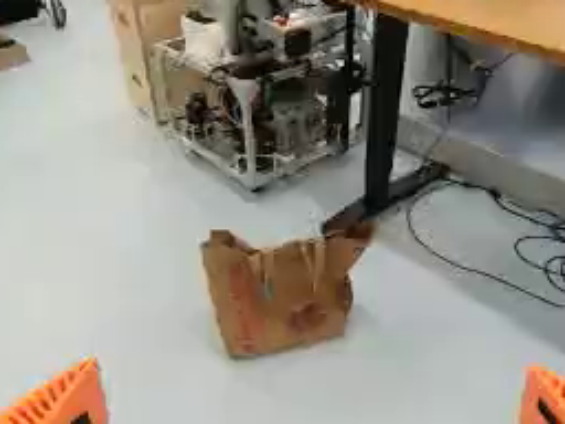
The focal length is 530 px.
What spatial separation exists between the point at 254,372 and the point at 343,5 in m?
1.14

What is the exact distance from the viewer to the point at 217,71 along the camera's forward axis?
5.189 feet

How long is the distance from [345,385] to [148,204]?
36.76 inches

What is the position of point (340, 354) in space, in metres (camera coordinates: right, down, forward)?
(0.139, 0.338, 1.216)

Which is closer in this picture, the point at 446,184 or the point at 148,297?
the point at 148,297

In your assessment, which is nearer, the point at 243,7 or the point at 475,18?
the point at 475,18

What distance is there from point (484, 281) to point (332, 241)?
54.5 centimetres

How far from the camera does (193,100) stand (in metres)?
1.94

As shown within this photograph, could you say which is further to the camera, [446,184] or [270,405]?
[446,184]

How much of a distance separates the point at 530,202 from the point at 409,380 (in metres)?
0.86

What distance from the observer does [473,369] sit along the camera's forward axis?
116.4 cm

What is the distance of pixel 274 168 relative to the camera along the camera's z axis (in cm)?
173.7

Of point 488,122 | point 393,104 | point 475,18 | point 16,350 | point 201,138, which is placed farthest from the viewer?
point 201,138

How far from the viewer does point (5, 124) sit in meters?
2.27

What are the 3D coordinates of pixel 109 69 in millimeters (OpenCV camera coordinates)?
(-845, -688, 2729)

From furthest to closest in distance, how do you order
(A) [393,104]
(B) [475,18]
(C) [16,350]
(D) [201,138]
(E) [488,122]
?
(D) [201,138], (E) [488,122], (A) [393,104], (C) [16,350], (B) [475,18]

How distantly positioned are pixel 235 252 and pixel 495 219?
37.64 inches

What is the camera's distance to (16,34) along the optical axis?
3.23 metres

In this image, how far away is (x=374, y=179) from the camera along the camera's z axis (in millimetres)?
1603

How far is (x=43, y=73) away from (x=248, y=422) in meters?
2.26

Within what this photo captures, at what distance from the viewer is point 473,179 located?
71.98 inches

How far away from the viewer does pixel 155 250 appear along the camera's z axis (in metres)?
1.56

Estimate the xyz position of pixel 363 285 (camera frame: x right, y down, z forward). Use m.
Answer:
(0.220, 0.203, 1.413)
